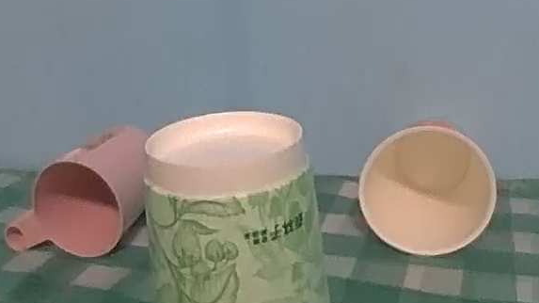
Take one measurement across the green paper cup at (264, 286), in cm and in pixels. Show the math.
True size ≈ 6.6 cm
Opposite edges: (155, 299), (327, 280)
Size in the image = sqrt((327 - 155)^2 + (299 - 280)^2) = 173 px
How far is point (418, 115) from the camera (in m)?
0.47
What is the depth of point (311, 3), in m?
0.44
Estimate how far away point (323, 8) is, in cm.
44.3
